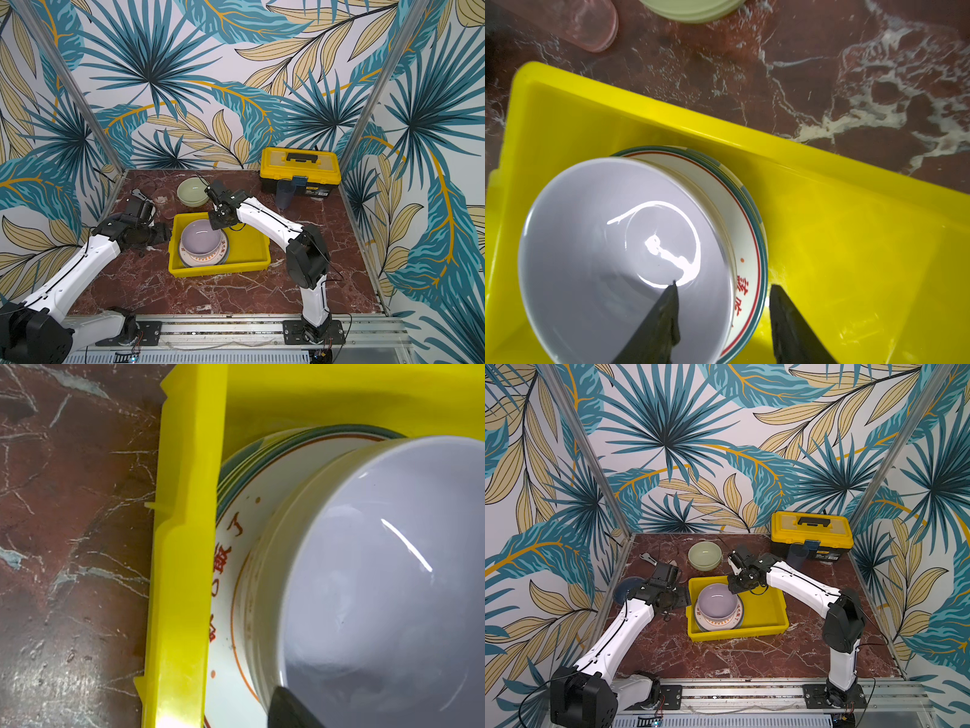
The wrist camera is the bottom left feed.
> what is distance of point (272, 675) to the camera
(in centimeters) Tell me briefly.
Point (272, 675) lies at roughly 16.0cm from the camera.
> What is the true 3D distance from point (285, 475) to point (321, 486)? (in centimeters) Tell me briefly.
Between point (285, 475) and point (321, 486), the distance is 4.8cm.
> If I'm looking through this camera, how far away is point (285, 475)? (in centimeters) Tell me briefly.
Point (285, 475) lies at roughly 21.3cm from the camera.
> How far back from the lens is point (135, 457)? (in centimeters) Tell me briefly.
The depth of point (135, 457) is 21.9cm.
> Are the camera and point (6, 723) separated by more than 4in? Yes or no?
Yes
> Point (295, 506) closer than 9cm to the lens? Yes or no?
No
